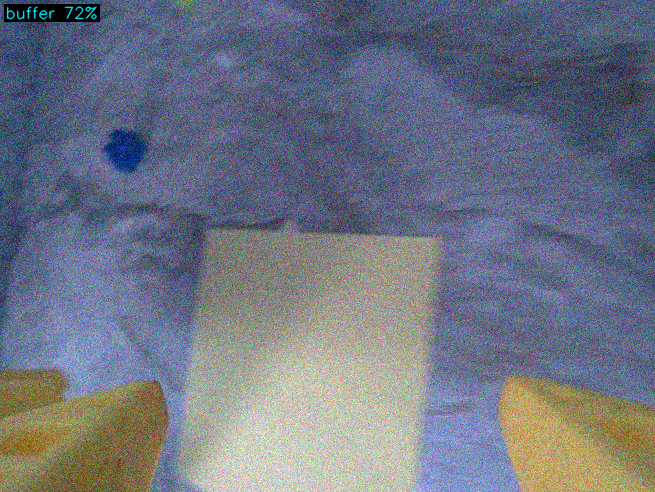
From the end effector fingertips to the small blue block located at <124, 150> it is 0.39 m.
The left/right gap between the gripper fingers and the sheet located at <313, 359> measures 0.01 m to the left.
